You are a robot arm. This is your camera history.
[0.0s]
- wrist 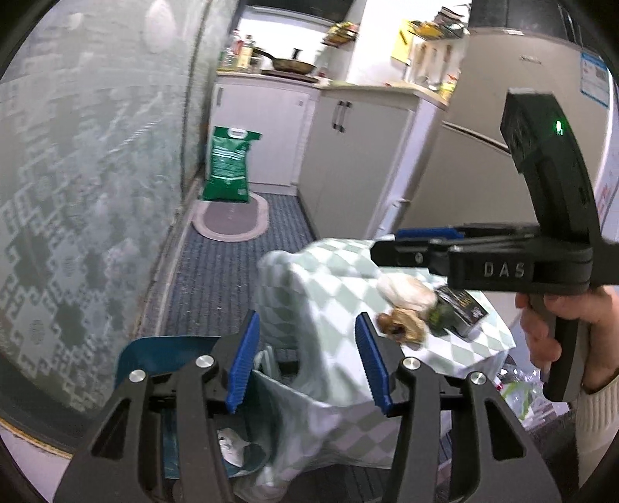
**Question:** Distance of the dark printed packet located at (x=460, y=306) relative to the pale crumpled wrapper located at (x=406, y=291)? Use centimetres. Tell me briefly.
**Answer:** Estimated: 7.5 centimetres.

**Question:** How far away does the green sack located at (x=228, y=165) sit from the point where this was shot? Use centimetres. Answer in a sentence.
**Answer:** I'd say 117.7 centimetres.

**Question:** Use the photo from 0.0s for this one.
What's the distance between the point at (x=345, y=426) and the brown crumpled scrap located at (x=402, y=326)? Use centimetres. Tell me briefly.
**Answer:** Just about 11.0 centimetres.

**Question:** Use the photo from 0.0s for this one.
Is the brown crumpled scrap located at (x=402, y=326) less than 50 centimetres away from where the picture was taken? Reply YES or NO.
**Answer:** YES

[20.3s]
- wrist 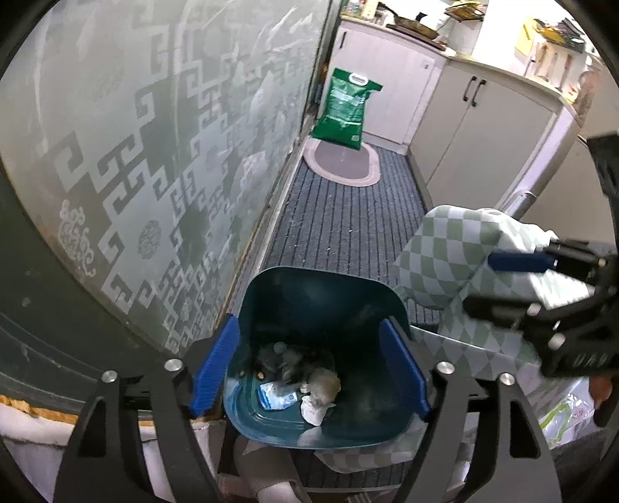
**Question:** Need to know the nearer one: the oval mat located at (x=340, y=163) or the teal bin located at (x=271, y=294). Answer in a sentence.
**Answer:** Pretty sure it's the teal bin.

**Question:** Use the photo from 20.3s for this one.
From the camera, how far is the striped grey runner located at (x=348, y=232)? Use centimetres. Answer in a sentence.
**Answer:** That's 78.3 centimetres.

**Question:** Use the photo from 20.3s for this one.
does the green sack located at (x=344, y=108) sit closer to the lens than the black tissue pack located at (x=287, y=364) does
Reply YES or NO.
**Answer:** NO

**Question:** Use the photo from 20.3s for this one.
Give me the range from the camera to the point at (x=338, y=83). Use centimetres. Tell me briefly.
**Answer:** 98.4 centimetres, roughly.

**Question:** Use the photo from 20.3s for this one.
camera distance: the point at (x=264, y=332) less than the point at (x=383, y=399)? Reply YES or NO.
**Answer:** NO

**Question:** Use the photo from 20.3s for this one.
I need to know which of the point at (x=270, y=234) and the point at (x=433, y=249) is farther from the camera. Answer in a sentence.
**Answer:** I think the point at (x=270, y=234).

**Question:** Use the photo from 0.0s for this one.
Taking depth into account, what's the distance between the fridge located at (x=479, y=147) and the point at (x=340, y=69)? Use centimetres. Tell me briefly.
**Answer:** Just about 125.3 centimetres.

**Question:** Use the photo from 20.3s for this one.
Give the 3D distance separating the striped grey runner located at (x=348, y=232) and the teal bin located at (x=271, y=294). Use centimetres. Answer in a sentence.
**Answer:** It's about 50.2 centimetres.

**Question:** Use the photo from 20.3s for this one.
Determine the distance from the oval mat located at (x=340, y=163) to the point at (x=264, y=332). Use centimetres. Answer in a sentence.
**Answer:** I'd say 87.9 centimetres.

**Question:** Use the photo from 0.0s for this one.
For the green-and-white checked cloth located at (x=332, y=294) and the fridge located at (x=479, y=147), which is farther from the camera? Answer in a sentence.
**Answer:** The fridge is further away.

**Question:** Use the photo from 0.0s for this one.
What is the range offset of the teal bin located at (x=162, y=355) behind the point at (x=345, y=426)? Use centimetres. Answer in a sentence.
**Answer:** The gap is 16.4 centimetres.

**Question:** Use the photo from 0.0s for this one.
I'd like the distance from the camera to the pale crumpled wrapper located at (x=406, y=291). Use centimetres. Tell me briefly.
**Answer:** Roughly 25.2 centimetres from the viewpoint.

